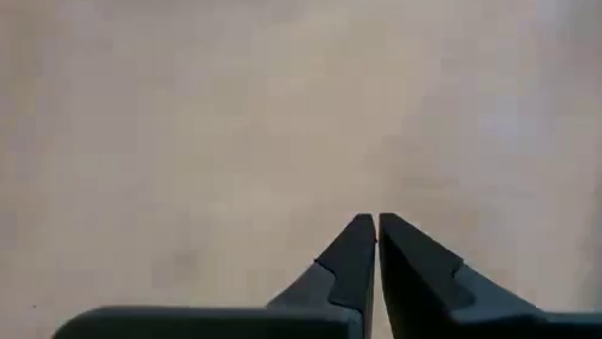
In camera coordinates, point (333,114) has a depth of 0.179m.
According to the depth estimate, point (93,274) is 0.186m from the camera.
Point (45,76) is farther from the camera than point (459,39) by 0.030m.
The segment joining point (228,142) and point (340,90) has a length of 0.058m.
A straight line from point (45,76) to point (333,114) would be 0.149m long.
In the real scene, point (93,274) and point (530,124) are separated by 0.210m, point to point.
